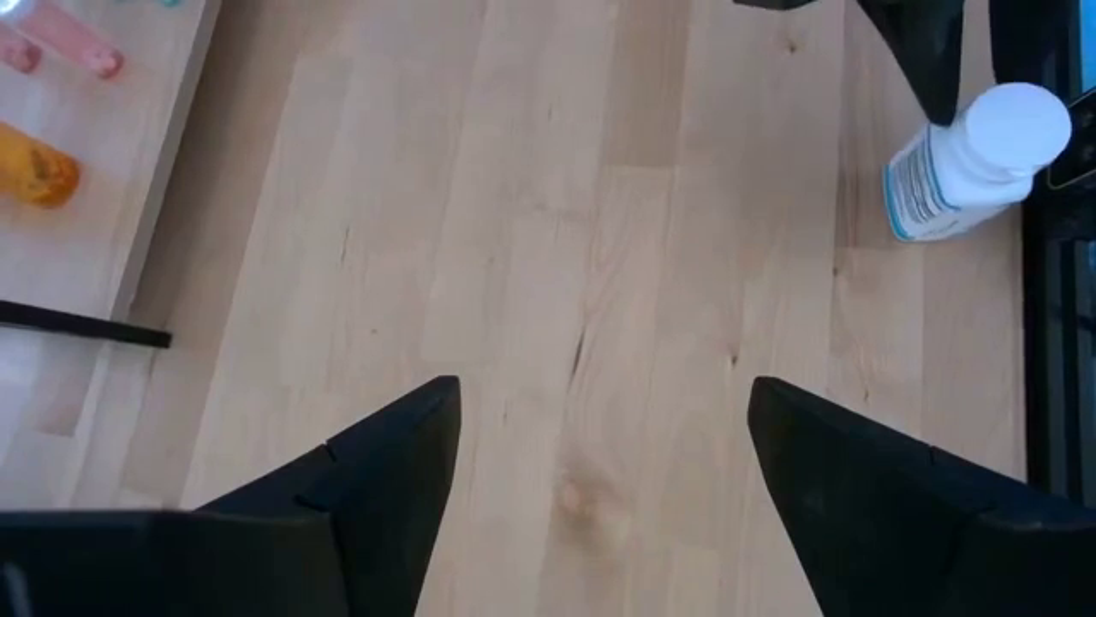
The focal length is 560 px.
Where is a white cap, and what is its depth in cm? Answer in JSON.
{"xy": [1018, 125], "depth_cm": 22.8}
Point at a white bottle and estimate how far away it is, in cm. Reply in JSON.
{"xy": [956, 177], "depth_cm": 24.5}
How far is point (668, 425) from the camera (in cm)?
30.7
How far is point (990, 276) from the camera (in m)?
0.296
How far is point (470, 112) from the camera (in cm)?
37.2
